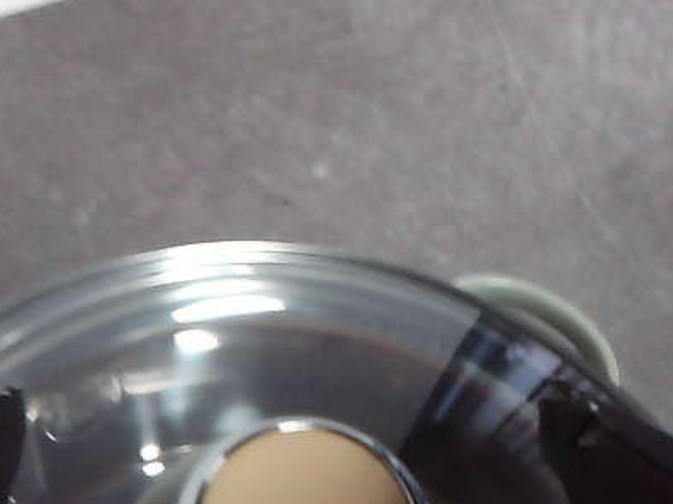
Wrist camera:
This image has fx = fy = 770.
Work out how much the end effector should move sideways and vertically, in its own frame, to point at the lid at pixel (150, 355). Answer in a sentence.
Move the gripper 4.3 cm left and 4.4 cm down.
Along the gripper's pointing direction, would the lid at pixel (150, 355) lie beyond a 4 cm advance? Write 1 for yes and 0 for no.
1
